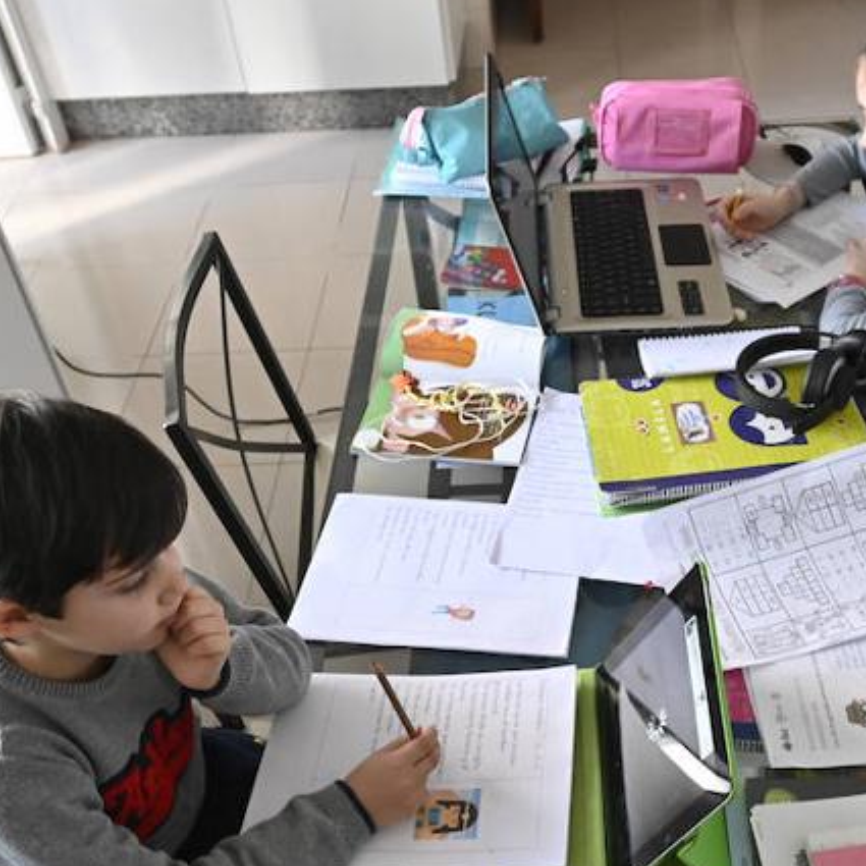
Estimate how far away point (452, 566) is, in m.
1.167
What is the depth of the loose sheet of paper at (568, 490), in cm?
121.0
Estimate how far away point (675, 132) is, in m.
1.774
